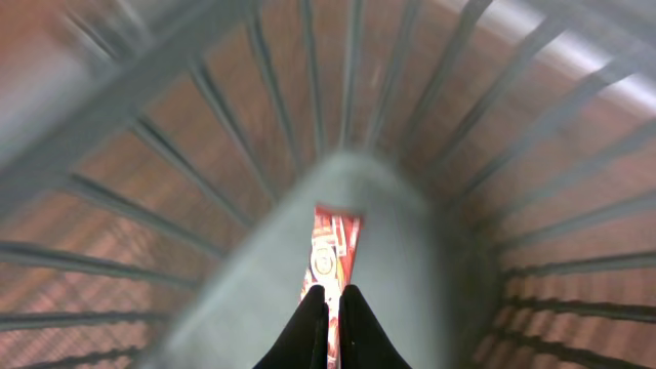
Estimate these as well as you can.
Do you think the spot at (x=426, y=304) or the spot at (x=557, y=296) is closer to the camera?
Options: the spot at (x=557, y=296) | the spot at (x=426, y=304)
the spot at (x=557, y=296)
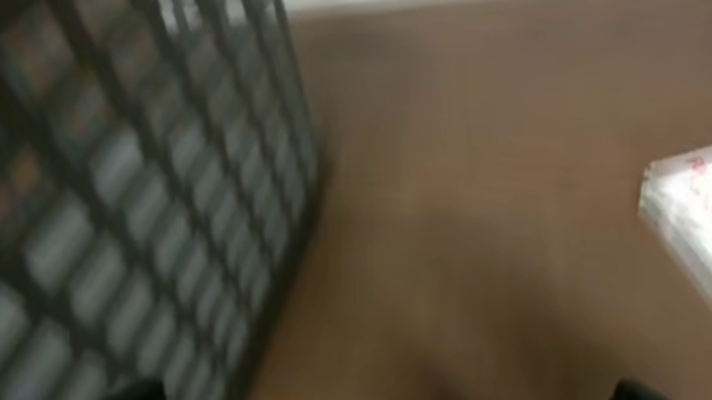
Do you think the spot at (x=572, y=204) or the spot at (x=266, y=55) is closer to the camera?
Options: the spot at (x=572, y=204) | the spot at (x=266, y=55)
the spot at (x=266, y=55)
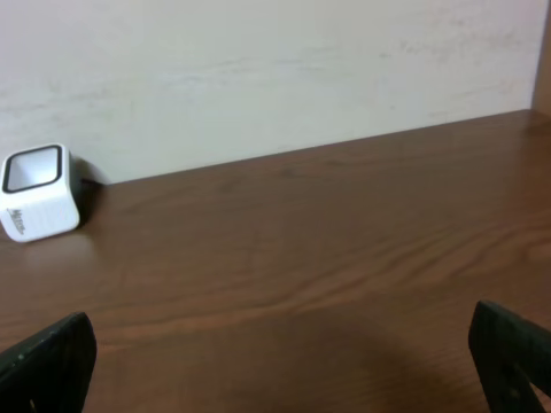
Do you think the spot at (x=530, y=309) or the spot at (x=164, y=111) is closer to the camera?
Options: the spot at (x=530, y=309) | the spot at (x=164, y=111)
the spot at (x=530, y=309)
